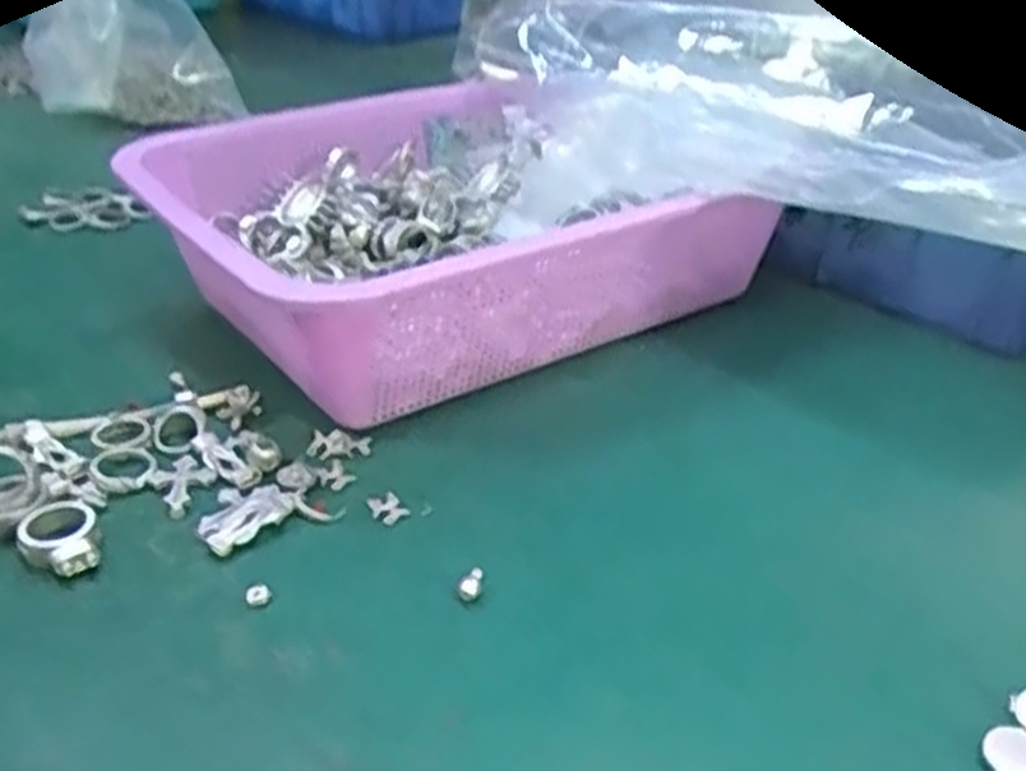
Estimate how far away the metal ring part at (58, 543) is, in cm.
35.2
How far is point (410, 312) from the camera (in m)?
0.466
